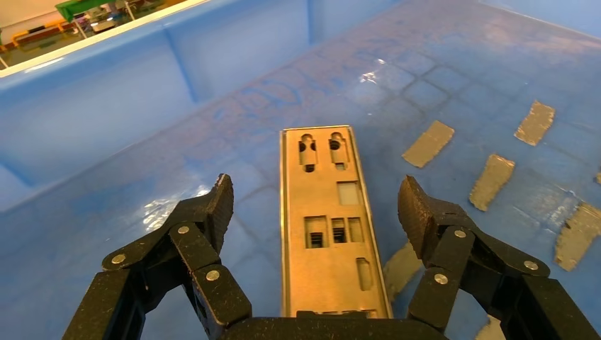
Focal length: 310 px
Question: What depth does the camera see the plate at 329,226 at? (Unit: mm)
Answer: 154 mm

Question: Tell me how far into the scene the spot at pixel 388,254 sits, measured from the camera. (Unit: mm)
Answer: 170 mm

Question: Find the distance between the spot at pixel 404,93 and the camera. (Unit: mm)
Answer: 251 mm

